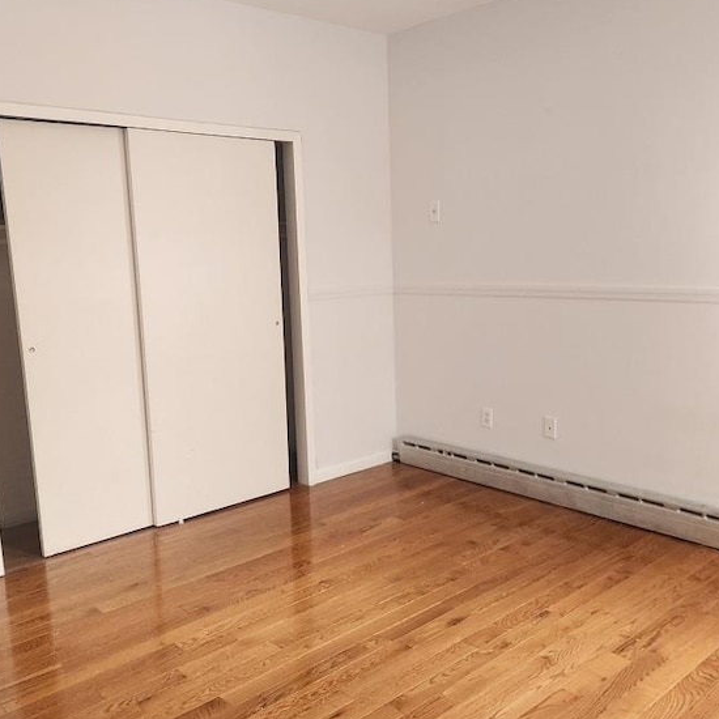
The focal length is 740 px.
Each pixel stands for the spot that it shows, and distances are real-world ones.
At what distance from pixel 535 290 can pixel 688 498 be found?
1.18 m

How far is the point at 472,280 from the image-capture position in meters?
3.95

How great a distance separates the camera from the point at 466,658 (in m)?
2.32

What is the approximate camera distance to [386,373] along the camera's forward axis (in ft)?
14.5

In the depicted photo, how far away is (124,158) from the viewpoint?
3.32 m

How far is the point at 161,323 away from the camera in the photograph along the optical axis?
3464mm

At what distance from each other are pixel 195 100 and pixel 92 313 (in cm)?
110

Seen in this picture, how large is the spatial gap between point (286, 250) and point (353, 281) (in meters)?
0.42

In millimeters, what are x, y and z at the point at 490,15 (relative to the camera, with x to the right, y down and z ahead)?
(654, -1714, 3669)

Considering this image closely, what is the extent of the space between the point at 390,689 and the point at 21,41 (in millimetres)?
2768

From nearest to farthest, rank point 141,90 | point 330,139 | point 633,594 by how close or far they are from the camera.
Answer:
point 633,594 < point 141,90 < point 330,139

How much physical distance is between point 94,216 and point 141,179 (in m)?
0.27

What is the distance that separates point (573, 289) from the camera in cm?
348

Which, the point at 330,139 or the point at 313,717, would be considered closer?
the point at 313,717

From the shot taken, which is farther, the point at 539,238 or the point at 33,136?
the point at 539,238

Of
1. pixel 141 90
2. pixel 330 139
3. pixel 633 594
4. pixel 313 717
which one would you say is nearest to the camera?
pixel 313 717

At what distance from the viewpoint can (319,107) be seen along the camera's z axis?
154 inches

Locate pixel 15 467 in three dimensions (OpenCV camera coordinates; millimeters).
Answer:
(-1686, 528, 3658)

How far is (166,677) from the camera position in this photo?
2283 millimetres

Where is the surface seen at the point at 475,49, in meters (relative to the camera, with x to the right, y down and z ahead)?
(0.59, -1.58, 3.77)

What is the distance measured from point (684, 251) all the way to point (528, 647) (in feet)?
5.74

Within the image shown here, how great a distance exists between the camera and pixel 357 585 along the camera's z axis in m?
2.85
